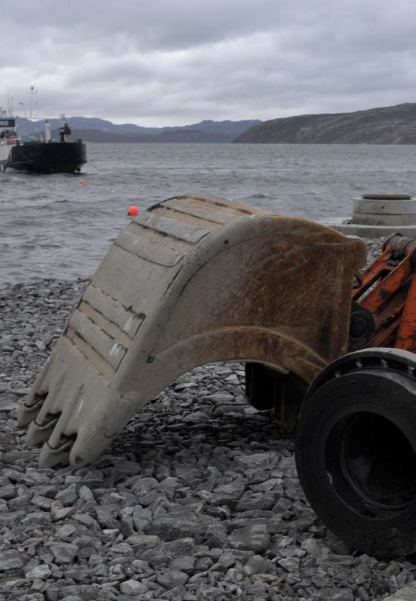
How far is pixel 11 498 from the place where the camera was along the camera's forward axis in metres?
4.34

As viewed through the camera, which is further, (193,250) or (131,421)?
(131,421)

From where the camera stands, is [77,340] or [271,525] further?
[77,340]

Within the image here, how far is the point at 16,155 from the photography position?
62.5 m

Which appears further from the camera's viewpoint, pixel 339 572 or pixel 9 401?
pixel 9 401

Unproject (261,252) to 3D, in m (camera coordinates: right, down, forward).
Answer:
(0.29, -0.26, 4.45)

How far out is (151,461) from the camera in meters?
4.81

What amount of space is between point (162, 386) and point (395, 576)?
1600 millimetres

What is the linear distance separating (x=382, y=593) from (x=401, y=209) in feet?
45.0

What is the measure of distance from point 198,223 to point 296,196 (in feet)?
127

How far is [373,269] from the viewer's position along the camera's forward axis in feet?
16.8

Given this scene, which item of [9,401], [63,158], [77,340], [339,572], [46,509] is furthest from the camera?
[63,158]

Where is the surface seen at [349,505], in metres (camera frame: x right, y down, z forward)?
(0.64, 0.92, 3.62)

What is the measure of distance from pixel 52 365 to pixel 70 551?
6.33 ft

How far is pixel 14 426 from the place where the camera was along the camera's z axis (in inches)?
223

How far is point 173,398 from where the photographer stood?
6219 millimetres

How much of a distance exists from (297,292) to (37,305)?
6955 millimetres

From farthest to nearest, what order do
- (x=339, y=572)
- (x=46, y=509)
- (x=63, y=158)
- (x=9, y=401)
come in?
(x=63, y=158) > (x=9, y=401) > (x=46, y=509) > (x=339, y=572)

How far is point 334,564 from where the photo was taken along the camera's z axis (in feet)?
11.5

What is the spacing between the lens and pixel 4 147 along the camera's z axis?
6425 centimetres

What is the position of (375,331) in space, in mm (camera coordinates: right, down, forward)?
(995, 185, 4785)

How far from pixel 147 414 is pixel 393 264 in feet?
6.87

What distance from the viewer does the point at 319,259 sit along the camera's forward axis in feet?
14.9
